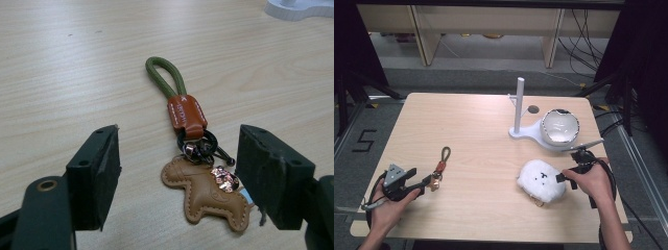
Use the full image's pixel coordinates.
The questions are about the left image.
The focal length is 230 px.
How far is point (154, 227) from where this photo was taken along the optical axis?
120 millimetres

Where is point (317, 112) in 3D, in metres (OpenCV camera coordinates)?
(0.131, -0.010, 0.199)

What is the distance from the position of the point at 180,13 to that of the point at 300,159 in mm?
302

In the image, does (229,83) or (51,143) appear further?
(229,83)

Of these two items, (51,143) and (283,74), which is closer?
(51,143)

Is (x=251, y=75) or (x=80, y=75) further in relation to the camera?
(x=251, y=75)

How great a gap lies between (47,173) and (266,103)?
7.09 inches

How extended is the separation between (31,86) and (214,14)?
264mm

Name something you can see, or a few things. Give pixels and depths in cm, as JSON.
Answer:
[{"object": "tan leather horse charm", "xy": [208, 196], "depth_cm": 12.8}, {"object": "keychain", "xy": [189, 124], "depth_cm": 15.8}]

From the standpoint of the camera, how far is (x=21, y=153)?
143mm

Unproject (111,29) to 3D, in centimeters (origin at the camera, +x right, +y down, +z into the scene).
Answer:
(-6.6, -11.5, 27.1)

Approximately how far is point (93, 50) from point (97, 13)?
0.310ft

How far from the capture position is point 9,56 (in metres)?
0.22

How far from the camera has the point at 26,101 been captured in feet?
0.57

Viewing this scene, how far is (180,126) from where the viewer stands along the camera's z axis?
0.16 metres

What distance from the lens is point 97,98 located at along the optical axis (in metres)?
0.18

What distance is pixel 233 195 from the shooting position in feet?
0.42

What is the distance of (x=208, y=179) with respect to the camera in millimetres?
135
